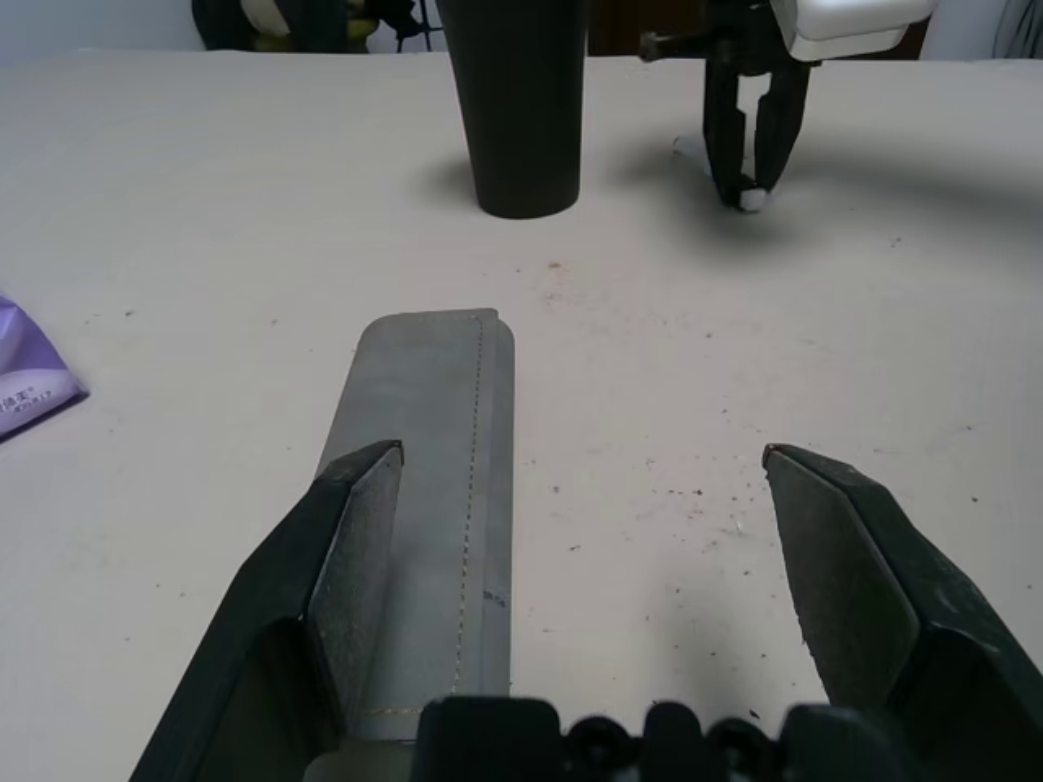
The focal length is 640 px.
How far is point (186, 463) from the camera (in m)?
0.23
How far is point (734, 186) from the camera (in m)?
0.34
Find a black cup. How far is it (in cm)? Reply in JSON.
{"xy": [515, 49], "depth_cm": 29.3}
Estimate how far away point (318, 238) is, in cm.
35.9
